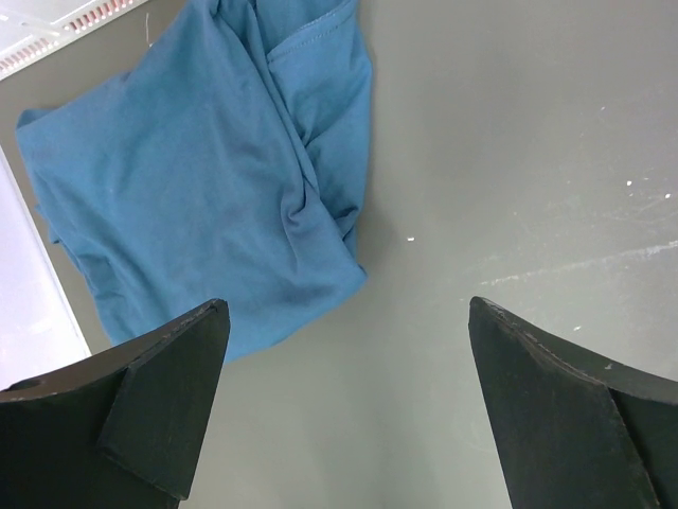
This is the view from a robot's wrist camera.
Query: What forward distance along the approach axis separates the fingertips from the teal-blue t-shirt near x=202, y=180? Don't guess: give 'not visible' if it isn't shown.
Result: 136 mm forward.
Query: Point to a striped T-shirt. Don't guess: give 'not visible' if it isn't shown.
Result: not visible
